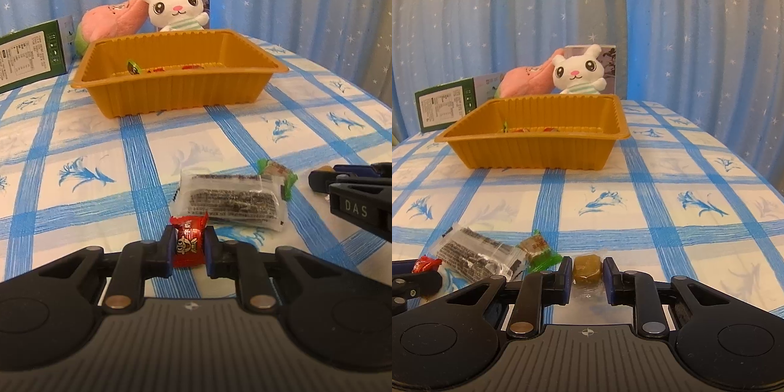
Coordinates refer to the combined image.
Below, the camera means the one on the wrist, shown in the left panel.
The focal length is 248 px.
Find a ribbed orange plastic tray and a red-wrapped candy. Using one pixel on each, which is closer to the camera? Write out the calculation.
Ribbed orange plastic tray: at (177, 88), depth ≈ 29.4 cm
Red-wrapped candy: at (189, 242), depth ≈ 14.5 cm
Depths: 14.5 < 29.4
Answer: red-wrapped candy
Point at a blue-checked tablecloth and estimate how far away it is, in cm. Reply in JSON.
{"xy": [65, 147], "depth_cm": 27.0}
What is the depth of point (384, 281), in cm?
13.9
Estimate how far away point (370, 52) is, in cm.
85.0
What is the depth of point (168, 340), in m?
0.046
